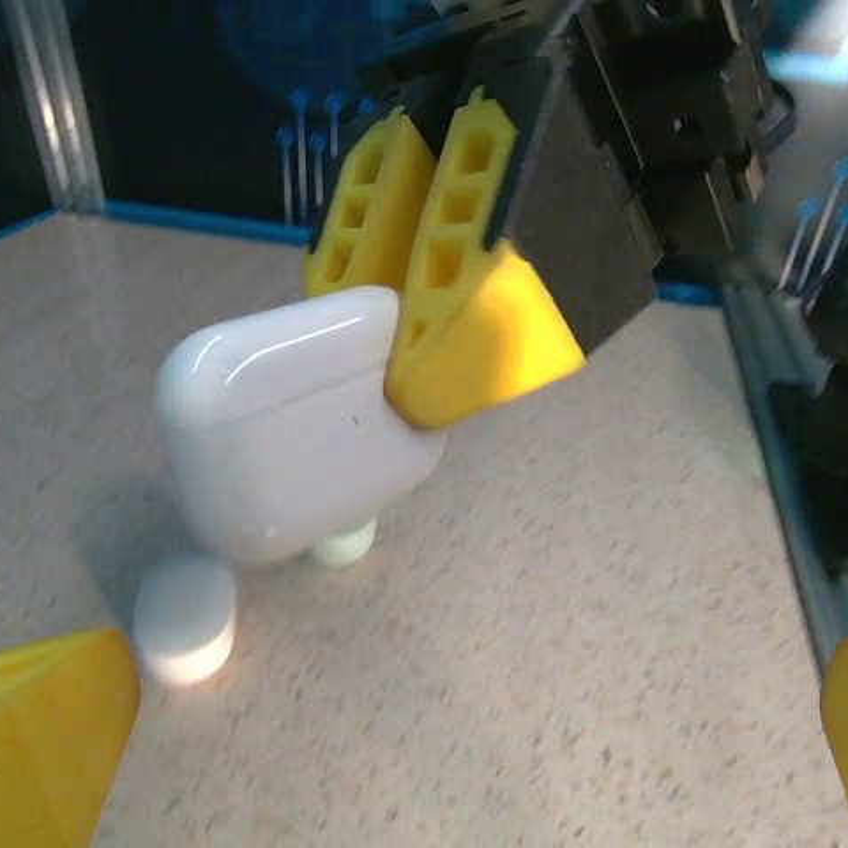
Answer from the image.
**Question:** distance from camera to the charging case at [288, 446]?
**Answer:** 4.7 inches.

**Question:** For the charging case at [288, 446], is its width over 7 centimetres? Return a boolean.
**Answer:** False

